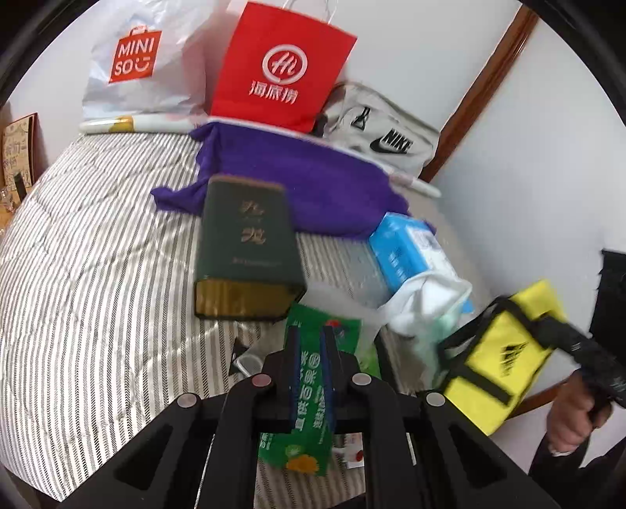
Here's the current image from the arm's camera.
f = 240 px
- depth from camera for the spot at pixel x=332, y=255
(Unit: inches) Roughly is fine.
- Somewhere near 12 in.
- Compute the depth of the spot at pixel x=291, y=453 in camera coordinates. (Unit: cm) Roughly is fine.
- The camera is 11 cm from the spot at pixel x=291, y=453.
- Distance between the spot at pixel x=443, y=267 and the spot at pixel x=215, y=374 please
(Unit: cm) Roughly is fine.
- I get 28 cm.
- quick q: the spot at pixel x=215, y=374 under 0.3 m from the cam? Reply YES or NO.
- YES
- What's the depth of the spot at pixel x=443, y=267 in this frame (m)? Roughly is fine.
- Somewhere near 0.28 m.
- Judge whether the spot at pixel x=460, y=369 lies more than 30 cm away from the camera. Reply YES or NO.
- NO
